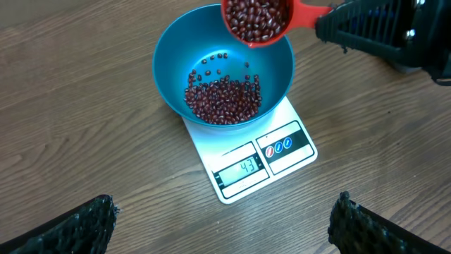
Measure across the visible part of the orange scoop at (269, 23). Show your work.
Actual span ≈ 7.2 cm
Edge pixels: (225, 23), (313, 23)
Span in the image = 313 - 225 = 88 px
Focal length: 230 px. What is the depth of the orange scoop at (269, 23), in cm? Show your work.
Depth = focal length × actual span / span in the image = 230 × 7.2 / 88 = 18.8 cm
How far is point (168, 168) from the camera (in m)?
0.332
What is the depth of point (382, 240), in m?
0.068
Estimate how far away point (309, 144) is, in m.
0.325
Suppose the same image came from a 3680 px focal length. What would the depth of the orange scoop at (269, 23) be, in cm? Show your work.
Depth = focal length × actual span / span in the image = 3680 × 7.2 / 88 = 301.1 cm
